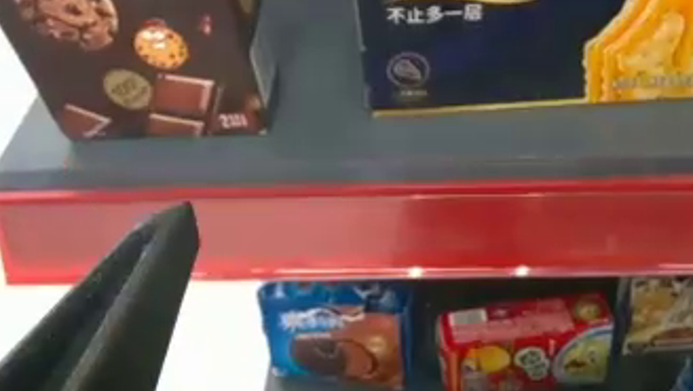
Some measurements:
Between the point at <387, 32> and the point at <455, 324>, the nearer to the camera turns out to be the point at <387, 32>.
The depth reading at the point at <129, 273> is 107 mm.
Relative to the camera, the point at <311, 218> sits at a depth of 268 mm.
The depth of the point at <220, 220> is 273 mm.
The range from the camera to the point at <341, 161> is 272 mm.
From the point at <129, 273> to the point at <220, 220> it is 166 mm.
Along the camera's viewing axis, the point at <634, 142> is 253 mm out.
